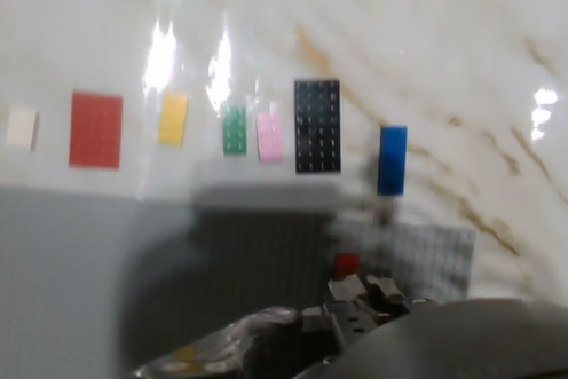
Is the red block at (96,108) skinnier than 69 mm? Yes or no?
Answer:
Yes.
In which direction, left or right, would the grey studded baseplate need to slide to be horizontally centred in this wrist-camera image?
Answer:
Right.
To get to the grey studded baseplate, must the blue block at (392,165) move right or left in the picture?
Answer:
Left.
